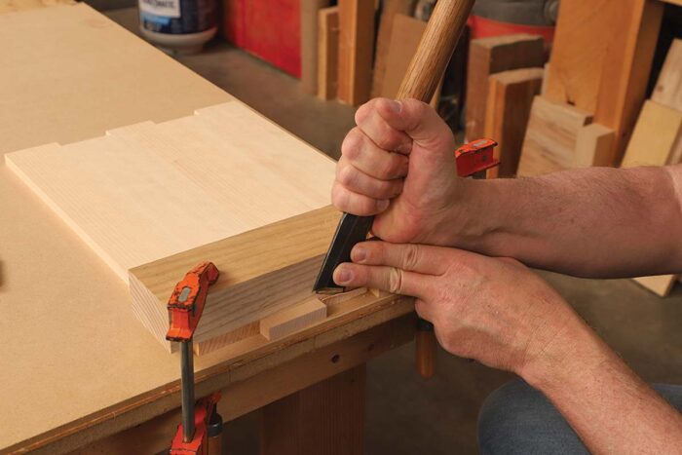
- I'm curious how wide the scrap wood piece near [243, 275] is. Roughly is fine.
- 3 inches
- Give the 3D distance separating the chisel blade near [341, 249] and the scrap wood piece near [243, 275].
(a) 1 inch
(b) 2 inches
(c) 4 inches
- (c)
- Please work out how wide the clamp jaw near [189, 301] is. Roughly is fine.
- 1 inch
